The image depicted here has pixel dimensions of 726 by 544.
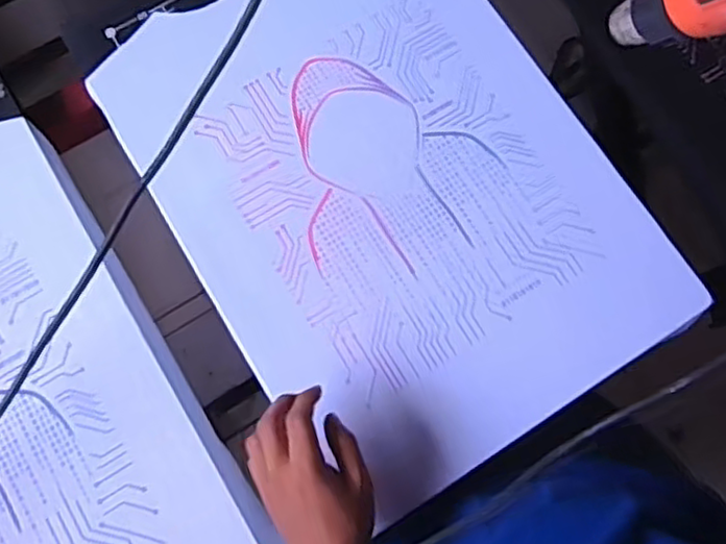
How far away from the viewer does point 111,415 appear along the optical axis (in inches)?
25.72

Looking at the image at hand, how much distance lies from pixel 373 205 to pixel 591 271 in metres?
0.221

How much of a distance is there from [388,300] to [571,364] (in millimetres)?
180

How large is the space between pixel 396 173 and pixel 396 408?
22.8 centimetres

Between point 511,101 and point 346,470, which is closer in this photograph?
point 346,470

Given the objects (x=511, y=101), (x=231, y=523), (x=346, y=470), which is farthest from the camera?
(x=511, y=101)

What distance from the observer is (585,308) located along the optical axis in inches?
25.88

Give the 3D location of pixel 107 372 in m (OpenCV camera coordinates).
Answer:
(-0.237, 0.093, 0.660)

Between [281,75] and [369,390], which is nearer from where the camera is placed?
[369,390]

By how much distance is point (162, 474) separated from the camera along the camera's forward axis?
25.23 inches

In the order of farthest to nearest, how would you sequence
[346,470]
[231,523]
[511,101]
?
[511,101]
[231,523]
[346,470]

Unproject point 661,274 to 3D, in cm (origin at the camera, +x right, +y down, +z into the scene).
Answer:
(28.7, 0.2, 65.7)

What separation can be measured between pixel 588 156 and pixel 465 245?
15.7 cm

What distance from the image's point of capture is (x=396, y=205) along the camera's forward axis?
2.245 feet

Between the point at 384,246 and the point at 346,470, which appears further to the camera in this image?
the point at 384,246

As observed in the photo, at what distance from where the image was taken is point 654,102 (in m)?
0.731

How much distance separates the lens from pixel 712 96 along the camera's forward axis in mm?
712

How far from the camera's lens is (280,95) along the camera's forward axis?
28.09 inches

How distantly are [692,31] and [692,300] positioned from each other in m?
0.276

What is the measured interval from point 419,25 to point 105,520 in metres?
0.571

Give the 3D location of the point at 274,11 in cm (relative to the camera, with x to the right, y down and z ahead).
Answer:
(-9.4, -27.9, 73.2)

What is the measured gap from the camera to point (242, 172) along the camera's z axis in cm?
69.7

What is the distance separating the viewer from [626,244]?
66.3cm
